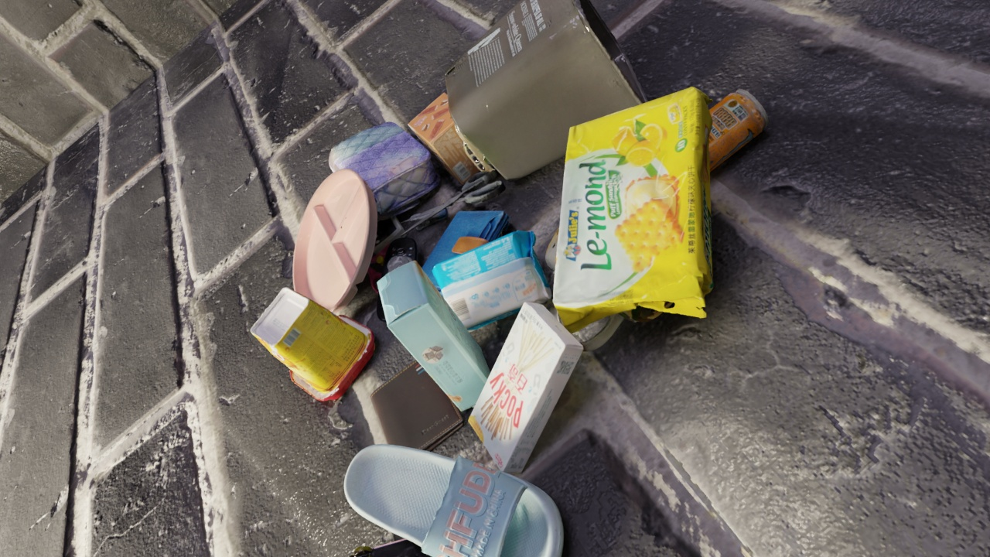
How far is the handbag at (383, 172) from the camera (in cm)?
114.3
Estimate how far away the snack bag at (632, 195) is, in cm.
71.7
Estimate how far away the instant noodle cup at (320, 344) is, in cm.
94.3
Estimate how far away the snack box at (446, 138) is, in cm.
108.6
